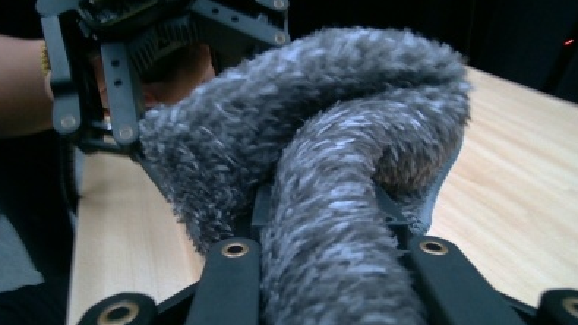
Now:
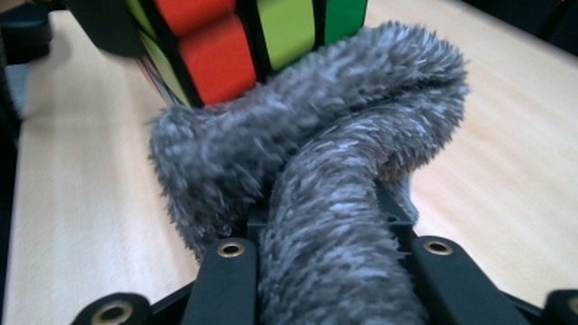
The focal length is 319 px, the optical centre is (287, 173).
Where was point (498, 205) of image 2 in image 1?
[503, 246]
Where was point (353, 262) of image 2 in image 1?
moved
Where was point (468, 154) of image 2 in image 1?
[471, 199]
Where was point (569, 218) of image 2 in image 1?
out of view
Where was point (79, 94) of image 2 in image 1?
[125, 171]
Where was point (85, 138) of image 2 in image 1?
[129, 208]
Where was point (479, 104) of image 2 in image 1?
[479, 150]
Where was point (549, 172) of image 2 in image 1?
[554, 210]
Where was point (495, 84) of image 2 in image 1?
[494, 131]
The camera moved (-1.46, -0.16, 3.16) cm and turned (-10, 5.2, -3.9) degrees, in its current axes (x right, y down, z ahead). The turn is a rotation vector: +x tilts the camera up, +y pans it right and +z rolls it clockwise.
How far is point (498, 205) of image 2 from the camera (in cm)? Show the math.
Same point in image 1: (503, 246)
Lens distortion: small
Without the rotation = (503, 246) rotated by (10, -5.2, 3.9) degrees = (455, 199)
Parallax in x = 455 − 498 = -43 px
Pixels from centre = 455 − 287 = 168 px
Depth = (focal length × move right − pixels from centre × move ahead) / parallax = (319 × (-1.46) − 168 × 3.16) / (-43) = (-465.74 − 530.88) / (-43) = -996.62 / (-43) = 23.2 cm
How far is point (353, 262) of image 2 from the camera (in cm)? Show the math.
Same point in image 1: it moved, so can't triangulate
Depth ≈ 6.3 cm
